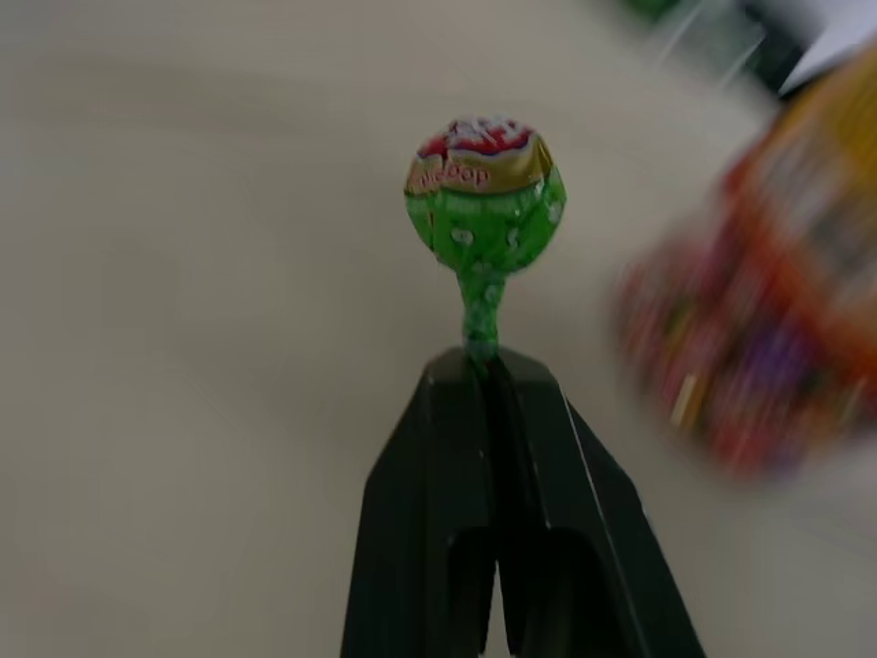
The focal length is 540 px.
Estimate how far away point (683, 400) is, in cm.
24.4
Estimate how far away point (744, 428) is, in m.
0.233
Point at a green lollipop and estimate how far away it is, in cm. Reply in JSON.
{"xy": [481, 204], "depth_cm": 9.5}
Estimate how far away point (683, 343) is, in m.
0.238
